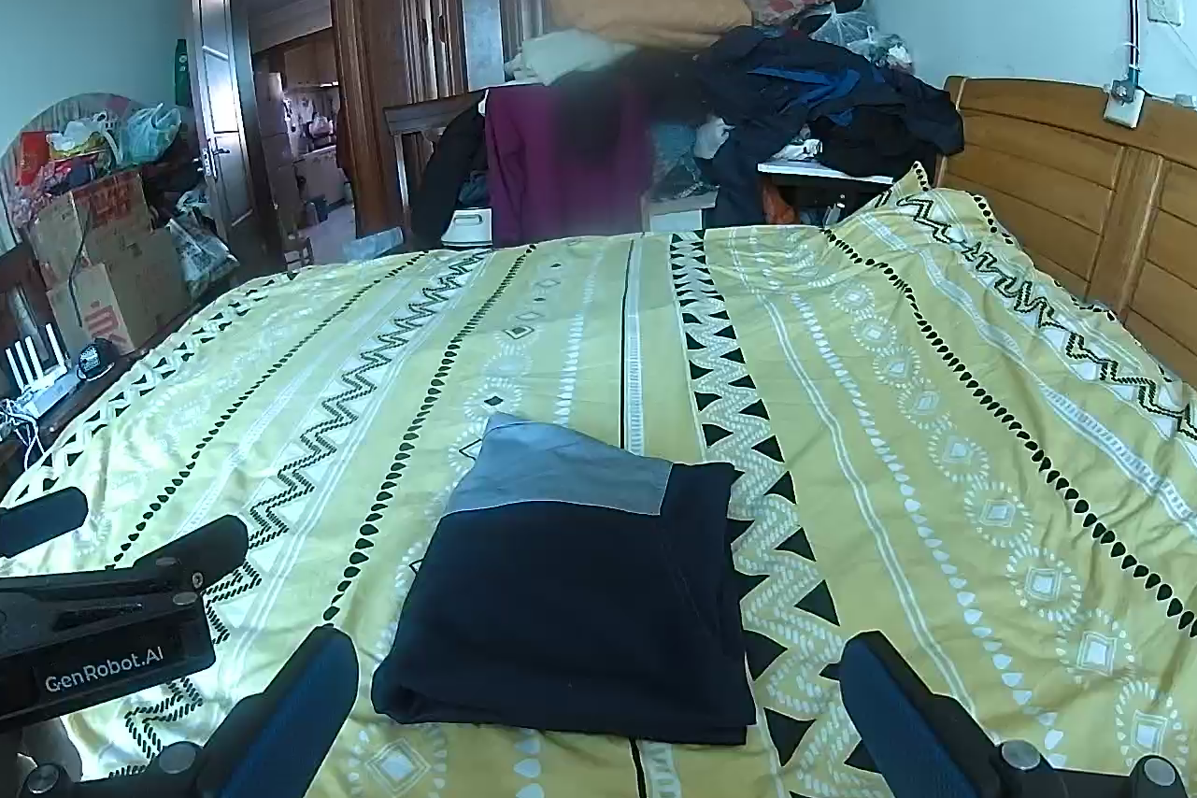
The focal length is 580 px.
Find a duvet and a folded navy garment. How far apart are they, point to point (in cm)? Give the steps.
Duvet: at (933, 455), depth ~ 53.9 cm
Folded navy garment: at (578, 605), depth ~ 40.7 cm
Difference in the image plane ~ 38.7 cm
Depth difference = 53.9 - 40.7 = 13.2 cm
Straight-line distance = sqrt(difference in the image plane**2 + depth difference**2) = sqrt(38.7**2 + 13.2**2) = 40.9 cm
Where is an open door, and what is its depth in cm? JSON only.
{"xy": [219, 109], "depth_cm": 162.9}
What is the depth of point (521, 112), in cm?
130.8
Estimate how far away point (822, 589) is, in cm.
42.3
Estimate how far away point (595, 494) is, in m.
0.508
